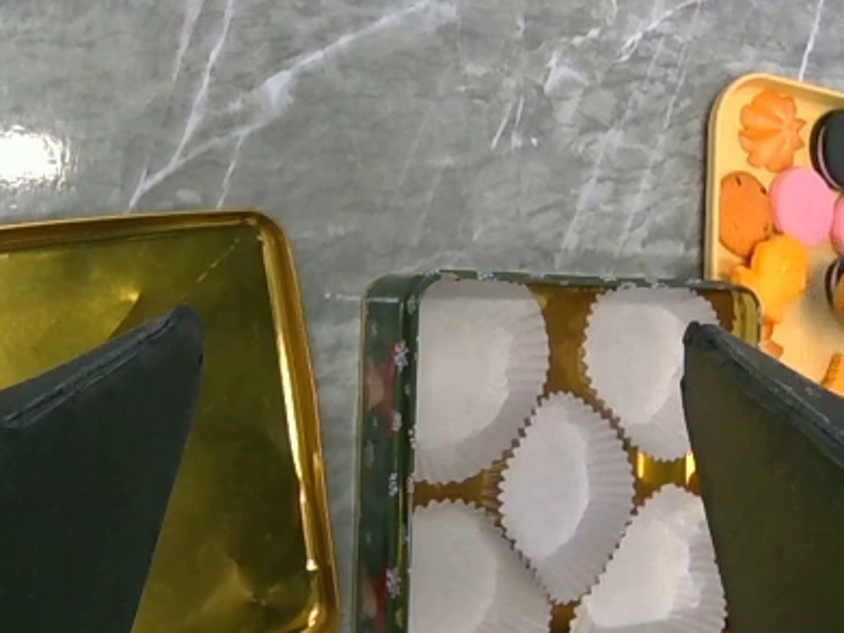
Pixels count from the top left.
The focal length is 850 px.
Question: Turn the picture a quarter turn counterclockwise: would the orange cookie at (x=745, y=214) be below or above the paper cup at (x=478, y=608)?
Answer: Above.

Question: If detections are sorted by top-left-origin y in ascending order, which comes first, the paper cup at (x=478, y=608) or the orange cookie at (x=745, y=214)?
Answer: The orange cookie.

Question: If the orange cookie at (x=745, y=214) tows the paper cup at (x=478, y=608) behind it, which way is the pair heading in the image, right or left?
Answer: Right.

